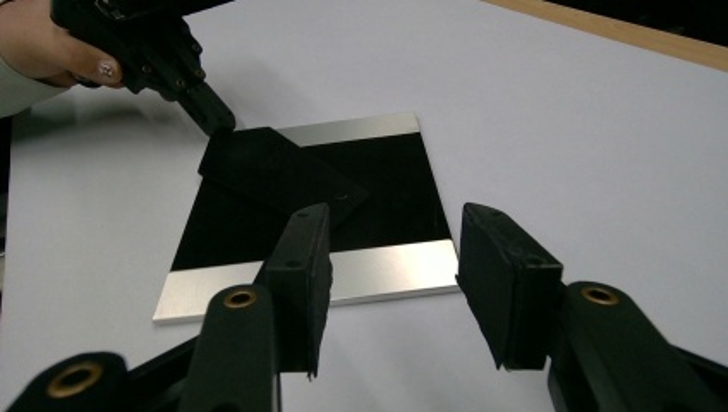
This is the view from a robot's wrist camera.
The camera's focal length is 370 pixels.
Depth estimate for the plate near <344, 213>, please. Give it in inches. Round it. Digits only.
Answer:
9
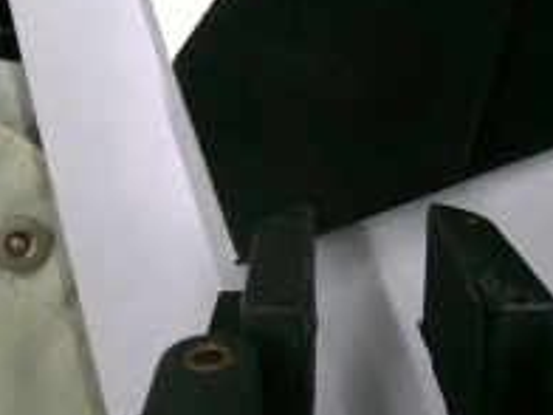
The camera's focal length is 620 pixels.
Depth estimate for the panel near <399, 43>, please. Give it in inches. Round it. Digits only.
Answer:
5
